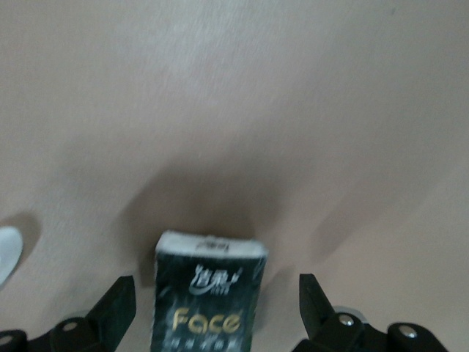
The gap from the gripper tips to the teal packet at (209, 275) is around 3.7cm.
